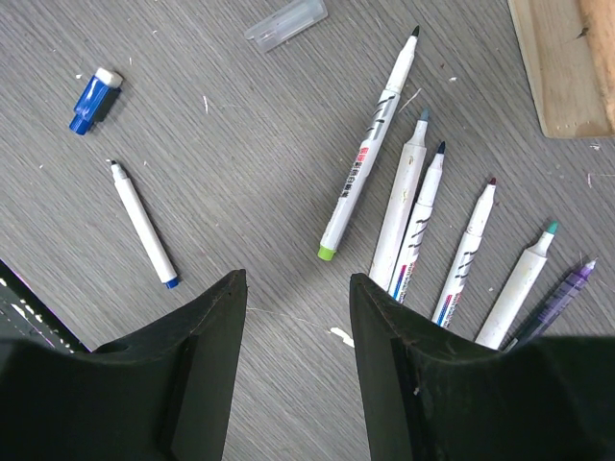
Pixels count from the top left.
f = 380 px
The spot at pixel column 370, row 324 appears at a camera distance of 4.0in.
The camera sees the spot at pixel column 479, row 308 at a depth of 9.1in.
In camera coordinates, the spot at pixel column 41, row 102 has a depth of 8.7in.
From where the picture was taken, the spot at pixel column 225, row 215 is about 9.1in away.
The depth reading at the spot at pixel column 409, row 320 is 3.7in.
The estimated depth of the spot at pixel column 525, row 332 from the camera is 8.9in.
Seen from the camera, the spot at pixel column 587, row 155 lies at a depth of 8.1in.
